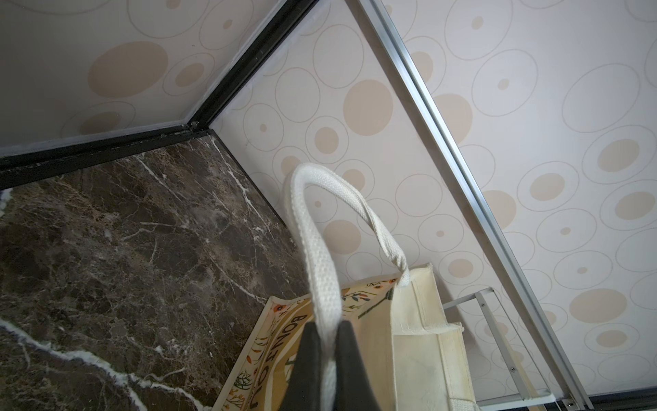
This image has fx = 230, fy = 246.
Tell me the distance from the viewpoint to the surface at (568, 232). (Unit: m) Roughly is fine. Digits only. 0.50
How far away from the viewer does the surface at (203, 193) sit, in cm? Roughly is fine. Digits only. 44
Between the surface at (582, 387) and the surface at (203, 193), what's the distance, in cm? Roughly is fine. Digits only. 112
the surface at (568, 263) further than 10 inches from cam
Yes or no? Yes
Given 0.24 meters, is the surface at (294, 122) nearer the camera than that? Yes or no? No
